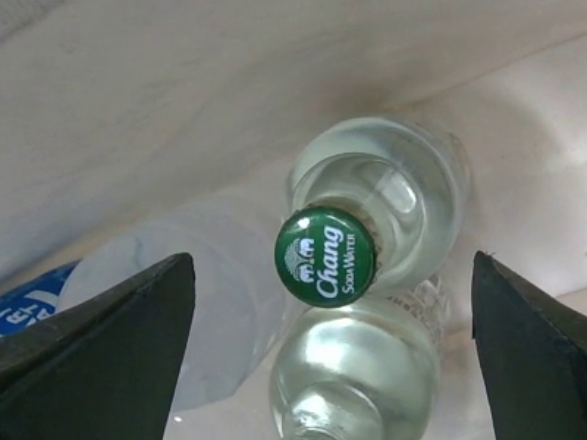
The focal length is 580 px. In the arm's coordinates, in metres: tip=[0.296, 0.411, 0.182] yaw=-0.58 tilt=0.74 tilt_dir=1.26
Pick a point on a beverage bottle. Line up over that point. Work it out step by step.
Beverage bottle: at (357, 367)
Spot straight below the gripper: (329, 266)
Error right in the picture ≈ -0.003 m
Error up in the picture ≈ -0.050 m
Picture right, in the arm's axes = (cos(yaw), sin(yaw)) = (cos(-0.58), sin(-0.58)) = (0.836, -0.548)
Picture up, in the arm's axes = (-sin(yaw), cos(yaw)) = (0.548, 0.836)
Move = error right × picture right + error up × picture up = -0.003 × (0.836, -0.548) + (-0.050) × (0.548, 0.836) = (-0.030, -0.040) m
Goal = tip + move = (0.296, 0.411) + (-0.030, -0.040) = (0.266, 0.371) m
Length of the move = √((-0.030)² + (-0.040)²) = 0.050 m
Lined up already (within 0.02 m)? 0.050 ≥ 0.02, so no
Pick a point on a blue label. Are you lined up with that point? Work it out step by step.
Blue label: at (31, 301)
Spot straight below the gripper: (329, 266)
Error right in the picture ≈ -0.114 m
Error up in the picture ≈ -0.027 m
Picture right, in the arm's axes = (cos(yaw), sin(yaw)) = (cos(-0.58), sin(-0.58)) = (0.836, -0.548)
Picture up, in the arm's axes = (-sin(yaw), cos(yaw)) = (0.548, 0.836)
Move = error right × picture right + error up × picture up = -0.114 × (0.836, -0.548) + (-0.027) × (0.548, 0.836) = (-0.110, 0.040) m
Goal = tip + move = (0.296, 0.411) + (-0.110, 0.040) = (0.186, 0.451) m
Length of the move = √((-0.110)² + 0.040²) = 0.117 m
Lined up (within 0.02 m)? 0.117 ≥ 0.02, so no
